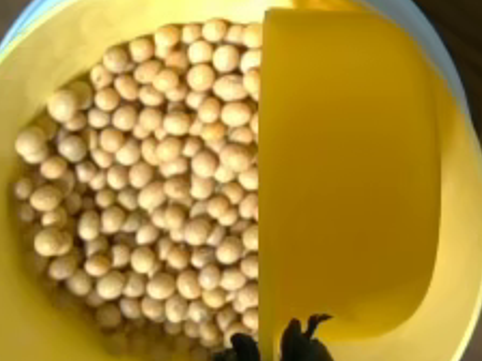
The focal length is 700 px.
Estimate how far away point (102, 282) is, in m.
0.18
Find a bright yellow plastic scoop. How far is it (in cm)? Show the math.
Pixel: (347, 112)
Edges: (349, 13), (349, 338)
Apparent size = 338 - 13 = 325 px
Physical size ~ 5.6 cm
Depth = focal length * physical size / apparent size = 700 * 5.6 / 325 = 12.1 cm
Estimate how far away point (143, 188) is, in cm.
18.3
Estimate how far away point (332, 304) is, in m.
0.11
